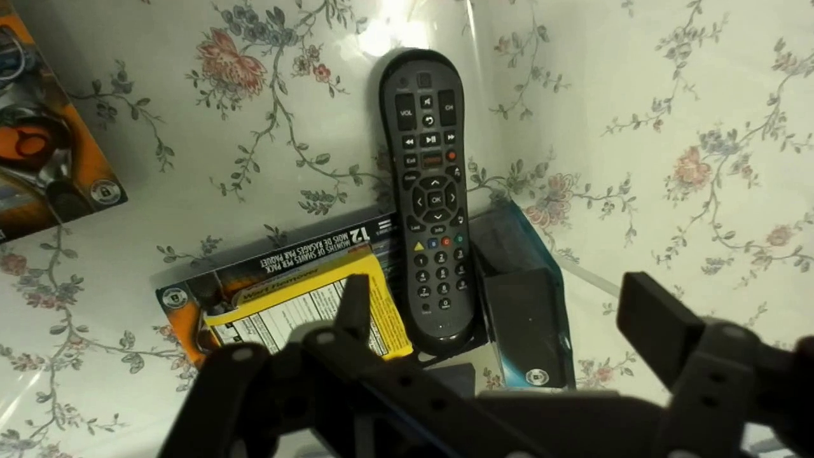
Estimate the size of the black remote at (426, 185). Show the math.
Real span ≈ 19.6 cm
Opposite edges: (418, 49), (436, 354)
Span in the image = √((436 − 418)² + (354 − 49)²) = 306 px
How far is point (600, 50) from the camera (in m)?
0.311
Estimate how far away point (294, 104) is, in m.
0.283
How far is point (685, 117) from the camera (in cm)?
34.5
